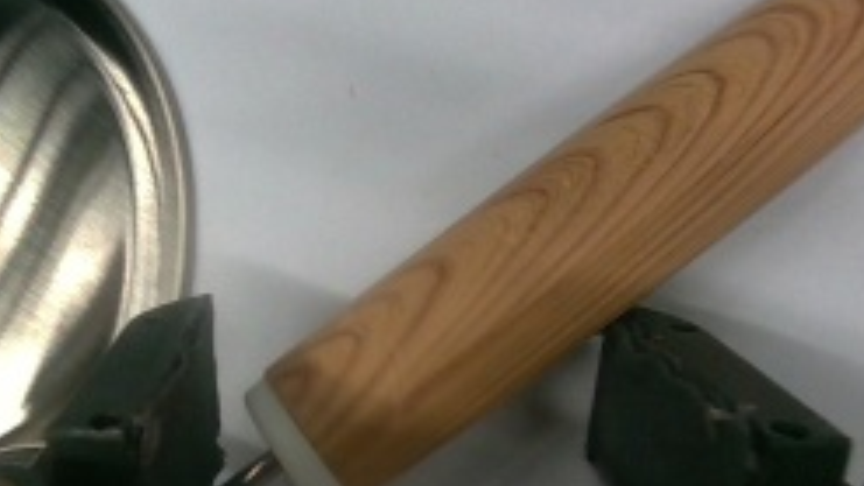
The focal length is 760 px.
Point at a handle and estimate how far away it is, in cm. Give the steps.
Location: (655, 180)
Endpoints: (612, 105), (713, 238)
Size in pixels = √((713 - 612)² + (238 - 105)²) = 167 px
Physical size ≈ 2.3 cm
Depth = focal length × physical size / size in pixels = 760 × 2.3 / 167 = 10.5 cm
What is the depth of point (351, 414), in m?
0.100
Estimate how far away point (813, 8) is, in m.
0.101
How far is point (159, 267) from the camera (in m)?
0.124
